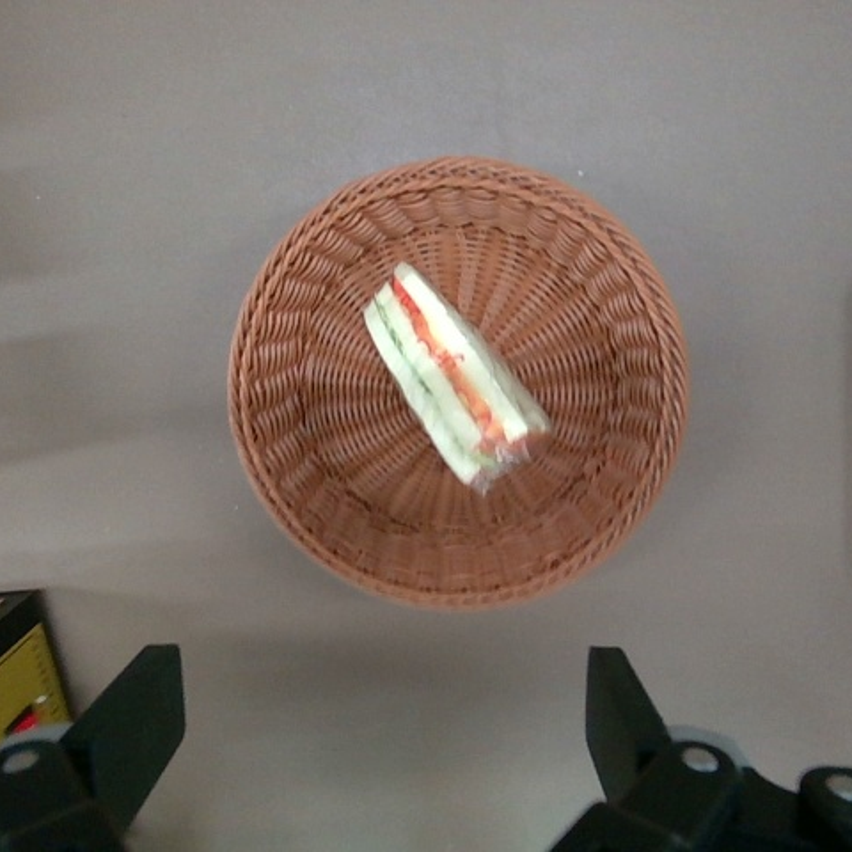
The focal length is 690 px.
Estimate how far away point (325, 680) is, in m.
0.562
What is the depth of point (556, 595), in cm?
53.5
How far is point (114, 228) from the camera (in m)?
0.471
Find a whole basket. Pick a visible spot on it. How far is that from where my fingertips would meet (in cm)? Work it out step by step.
Where the fingertips would meet: at (390, 655), depth ≈ 16.3 cm
Whole basket: at (565, 293), depth ≈ 46.1 cm
Ahead = object depth - fingertip depth = 46.1 - 16.3 = 29.8 cm
Right of the fingertips ≈ 9.5 cm
Down from the fingertips ≈ -14.7 cm
Straight-line distance = √(ahead² + right² + down²) = √(29.8² + 9.5² + (-14.7)²) = 34.6 cm
